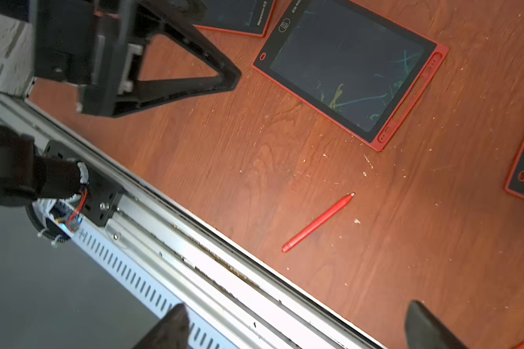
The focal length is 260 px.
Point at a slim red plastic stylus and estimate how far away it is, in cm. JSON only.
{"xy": [317, 223], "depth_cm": 33.3}
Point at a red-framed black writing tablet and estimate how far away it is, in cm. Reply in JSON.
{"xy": [346, 61], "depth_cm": 34.7}
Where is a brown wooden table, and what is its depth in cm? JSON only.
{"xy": [382, 263], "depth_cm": 30.9}
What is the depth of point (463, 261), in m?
0.288
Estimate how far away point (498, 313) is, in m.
0.275
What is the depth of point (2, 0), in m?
0.129
